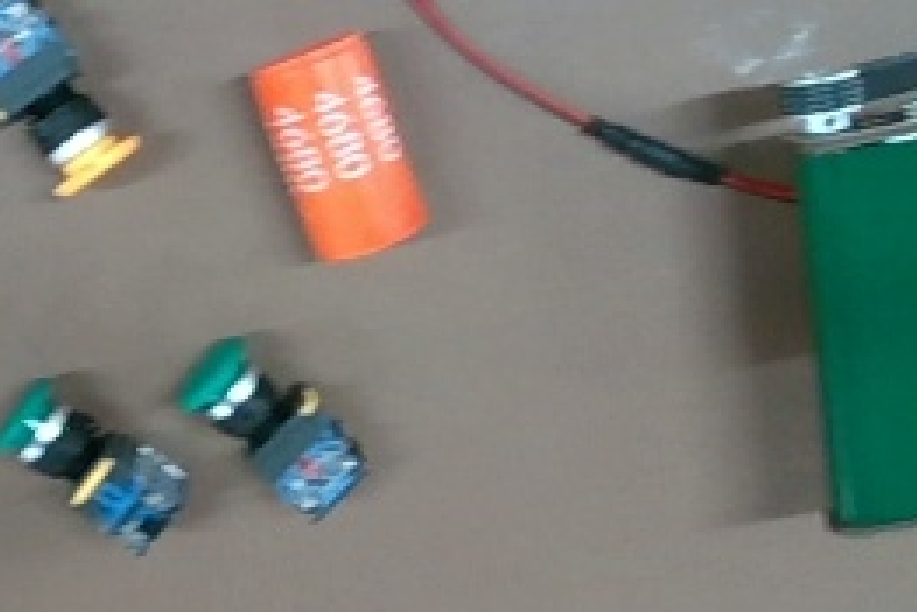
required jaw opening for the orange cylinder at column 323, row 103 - 0.05 meters.
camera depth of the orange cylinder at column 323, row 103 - 0.51 meters.
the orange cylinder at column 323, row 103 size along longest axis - 0.08 meters.
